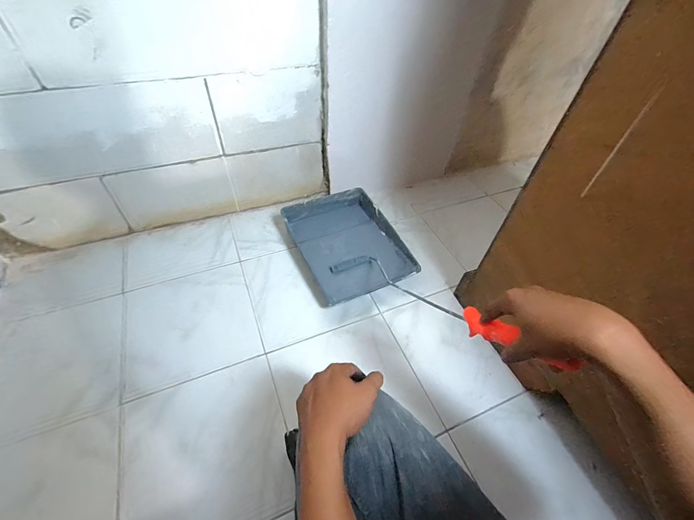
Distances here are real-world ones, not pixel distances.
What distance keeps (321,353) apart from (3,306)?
80.1 centimetres

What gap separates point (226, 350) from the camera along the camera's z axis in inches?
30.01

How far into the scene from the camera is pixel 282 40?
784 mm

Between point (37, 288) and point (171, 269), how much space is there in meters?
0.330

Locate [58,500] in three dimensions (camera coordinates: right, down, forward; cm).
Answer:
(-50.7, 42.2, 56.9)

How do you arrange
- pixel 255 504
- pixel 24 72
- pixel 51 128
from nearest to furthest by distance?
pixel 255 504, pixel 24 72, pixel 51 128

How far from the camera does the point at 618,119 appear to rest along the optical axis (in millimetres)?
424

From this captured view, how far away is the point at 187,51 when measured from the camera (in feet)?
2.401

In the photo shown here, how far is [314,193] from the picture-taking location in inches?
45.24

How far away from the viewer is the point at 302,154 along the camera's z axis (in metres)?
1.011

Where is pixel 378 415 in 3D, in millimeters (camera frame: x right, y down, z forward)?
(41, 205, 427)

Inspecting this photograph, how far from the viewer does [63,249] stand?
954 millimetres

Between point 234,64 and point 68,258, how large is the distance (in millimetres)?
731

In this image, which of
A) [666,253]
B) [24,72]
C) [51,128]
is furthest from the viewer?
[51,128]

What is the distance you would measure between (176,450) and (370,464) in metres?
0.441

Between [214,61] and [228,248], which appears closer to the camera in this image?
[214,61]

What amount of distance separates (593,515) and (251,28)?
4.022ft

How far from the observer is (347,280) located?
86.6cm

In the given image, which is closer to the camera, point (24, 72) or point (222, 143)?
point (24, 72)

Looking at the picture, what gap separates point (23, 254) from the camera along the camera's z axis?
90.1cm

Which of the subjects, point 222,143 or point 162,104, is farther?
point 222,143

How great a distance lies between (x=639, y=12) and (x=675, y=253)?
291mm

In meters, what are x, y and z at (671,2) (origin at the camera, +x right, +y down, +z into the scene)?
(0.339, -0.270, 0.338)
